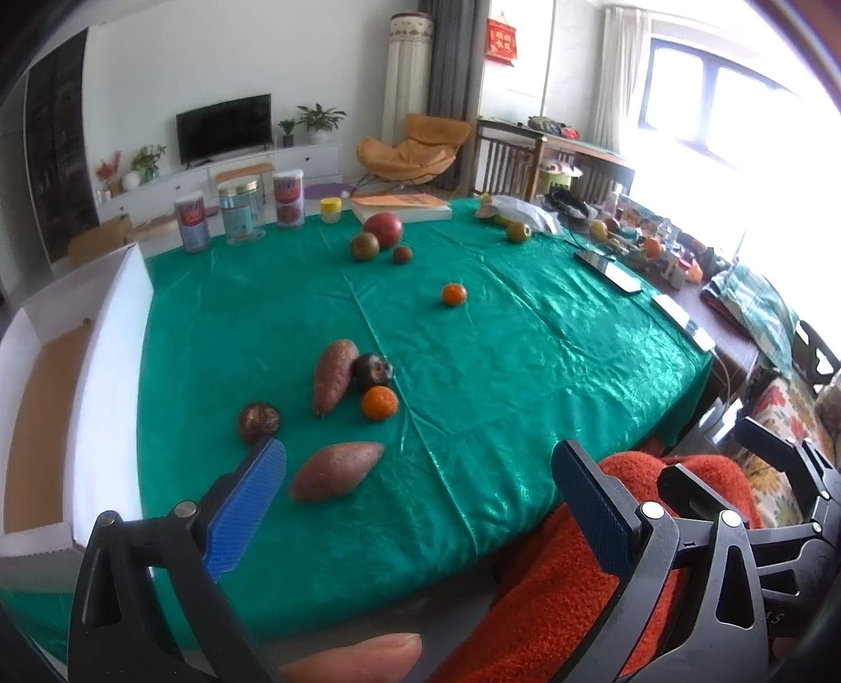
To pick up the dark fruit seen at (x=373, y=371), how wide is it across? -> The dark fruit seen at (x=373, y=371) has a width of 4.0cm.
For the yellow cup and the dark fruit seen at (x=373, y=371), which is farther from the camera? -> Comparing the dark fruit seen at (x=373, y=371) and the yellow cup, the more distant object is the yellow cup.
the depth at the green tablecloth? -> Along the camera's viewing axis, the green tablecloth is 36.7cm out.
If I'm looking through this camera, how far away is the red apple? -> In camera coordinates, the red apple has a depth of 50.8cm.
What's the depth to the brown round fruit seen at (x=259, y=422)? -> In camera coordinates, the brown round fruit seen at (x=259, y=422) has a depth of 25.2cm.
